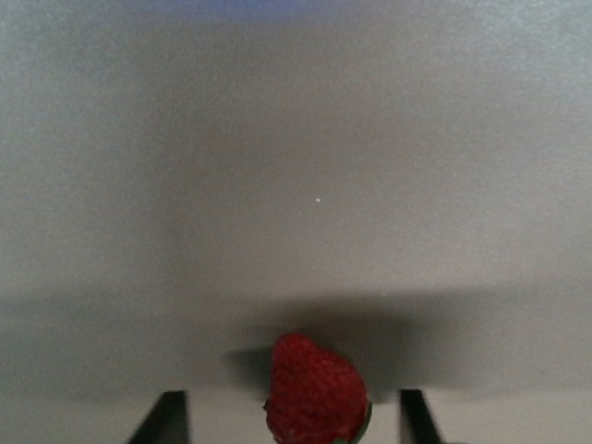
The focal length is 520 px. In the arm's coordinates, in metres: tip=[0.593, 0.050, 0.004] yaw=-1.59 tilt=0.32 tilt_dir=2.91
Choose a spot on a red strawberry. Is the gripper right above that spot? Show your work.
Red strawberry: pixel (319, 407)
Spot straight below the gripper: (293, 411)
Error right in the image ≈ 0.010 m
Error up in the image ≈ 0.016 m
Image right, in the arm's axes = (cos(yaw), sin(yaw)) = (cos(-1.59), sin(-1.59)) = (-0.019, -1.000)
Image up, in the arm's axes = (-sin(yaw), cos(yaw)) = (1.000, -0.019)
Move = error right × image right + error up × image up = 0.010 × (-0.019, -1.000) + 0.016 × (1.000, -0.019) = (0.016, -0.010) m
Target = tip + move = (0.593, 0.050) + (0.016, -0.010) = (0.609, 0.040) m
Length of the move = √(0.016² + (-0.010)²) = 0.019 m
Lined up (within 0.02 m)? 0.019 < 0.02, so yes
